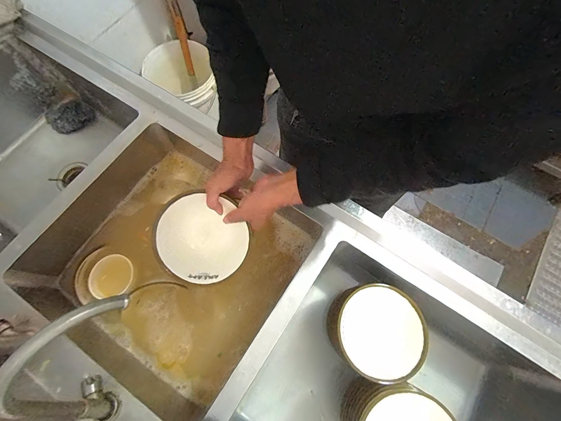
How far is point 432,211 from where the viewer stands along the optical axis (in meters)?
1.414

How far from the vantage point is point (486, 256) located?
52.83 inches

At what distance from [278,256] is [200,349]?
0.917 feet

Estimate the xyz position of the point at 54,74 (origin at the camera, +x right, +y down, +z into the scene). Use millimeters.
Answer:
(-746, -448, 907)

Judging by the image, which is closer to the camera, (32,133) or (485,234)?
(32,133)

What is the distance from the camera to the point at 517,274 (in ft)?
4.366

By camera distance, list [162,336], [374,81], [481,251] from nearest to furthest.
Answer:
1. [374,81]
2. [162,336]
3. [481,251]

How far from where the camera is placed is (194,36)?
1.383 metres

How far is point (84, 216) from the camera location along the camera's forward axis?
661 millimetres

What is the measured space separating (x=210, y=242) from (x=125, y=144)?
34.0 centimetres

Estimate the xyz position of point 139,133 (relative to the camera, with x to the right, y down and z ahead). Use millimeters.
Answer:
(-344, -186, 670)

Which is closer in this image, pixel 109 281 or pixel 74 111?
pixel 109 281

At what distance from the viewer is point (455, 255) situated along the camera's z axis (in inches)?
53.27

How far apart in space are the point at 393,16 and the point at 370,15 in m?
0.029

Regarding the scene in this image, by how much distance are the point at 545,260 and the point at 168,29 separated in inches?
84.66

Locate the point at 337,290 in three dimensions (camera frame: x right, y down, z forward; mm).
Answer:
(159, 223, 769)

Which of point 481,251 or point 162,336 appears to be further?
point 481,251

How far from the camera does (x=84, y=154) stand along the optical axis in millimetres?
1082

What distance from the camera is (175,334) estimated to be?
644mm

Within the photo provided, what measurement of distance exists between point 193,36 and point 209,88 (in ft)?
1.214

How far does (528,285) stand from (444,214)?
0.500 meters

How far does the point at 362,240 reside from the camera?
58.2cm

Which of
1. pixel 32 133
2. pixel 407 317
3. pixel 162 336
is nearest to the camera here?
pixel 162 336
